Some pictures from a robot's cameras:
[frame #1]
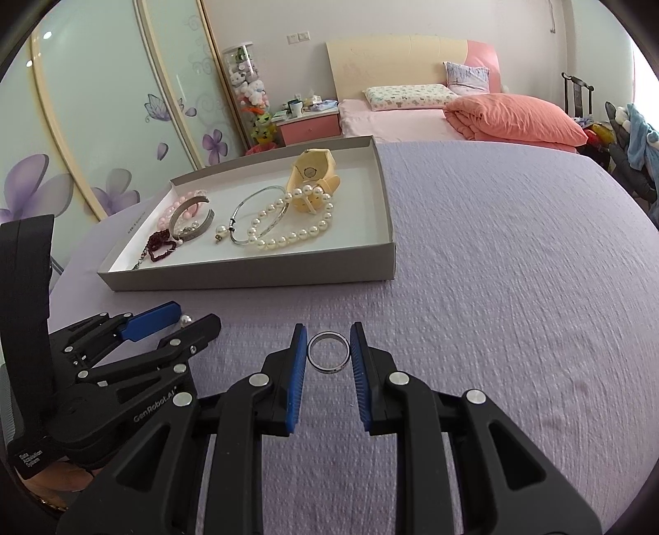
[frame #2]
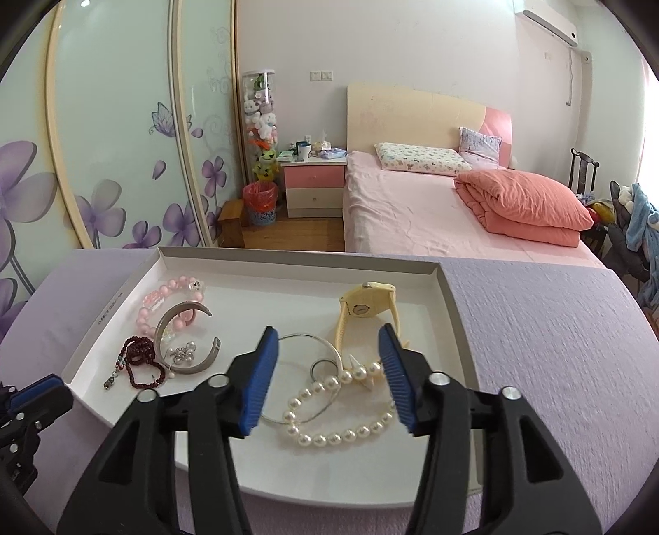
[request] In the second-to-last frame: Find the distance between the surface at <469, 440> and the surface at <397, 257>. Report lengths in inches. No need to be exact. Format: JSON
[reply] {"result_in": 6}
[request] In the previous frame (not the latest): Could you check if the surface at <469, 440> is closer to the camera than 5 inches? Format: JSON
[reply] {"result": true}
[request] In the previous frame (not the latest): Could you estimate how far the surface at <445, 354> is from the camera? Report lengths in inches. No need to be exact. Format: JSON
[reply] {"result_in": 5}
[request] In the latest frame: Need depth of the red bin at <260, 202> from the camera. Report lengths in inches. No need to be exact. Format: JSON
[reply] {"result_in": 68}
